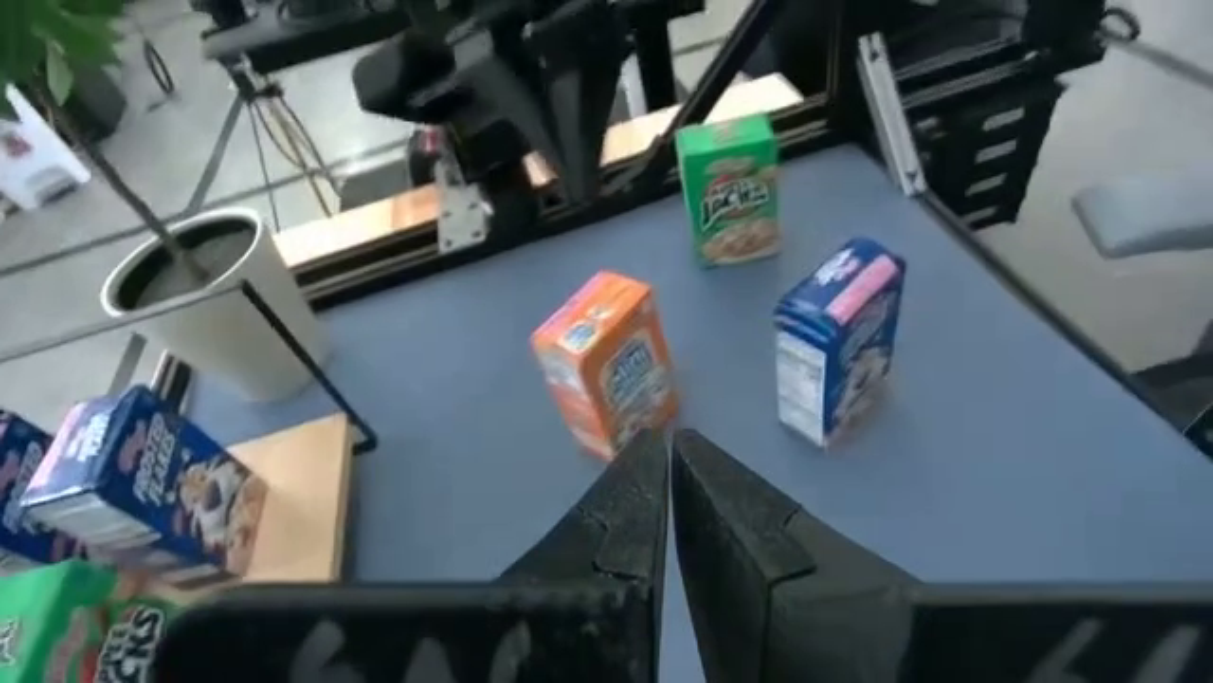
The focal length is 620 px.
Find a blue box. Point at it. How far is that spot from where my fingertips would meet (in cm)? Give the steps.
Where the fingertips would meet: at (668, 454), depth ≈ 11.0 cm
Blue box: at (836, 313), depth ≈ 33.2 cm
Ahead = object depth - fingertip depth = 33.2 - 11.0 = 22.2 cm
Right of the fingertips ≈ 11.2 cm
Down from the fingertips ≈ -3.7 cm
Total distance = √(ahead² + right² + down²) = √(22.2² + 11.2² + (-3.7)²) = 25.1 cm
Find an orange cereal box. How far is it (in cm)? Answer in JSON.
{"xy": [599, 340], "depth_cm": 36.1}
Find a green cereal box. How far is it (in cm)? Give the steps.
Pixel: (726, 150)
Edges: (686, 199), (776, 184)
Apparent size = √((776 - 686)² + (199 - 184)²) = 91 px
Physical size ≈ 7.3 cm
Distance = focal length · physical size / apparent size = 620 · 7.3 / 91 = 49.7 cm
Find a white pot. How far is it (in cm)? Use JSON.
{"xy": [217, 334], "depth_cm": 47.5}
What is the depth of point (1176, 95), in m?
1.716
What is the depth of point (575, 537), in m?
0.066
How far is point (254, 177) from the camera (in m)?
2.669
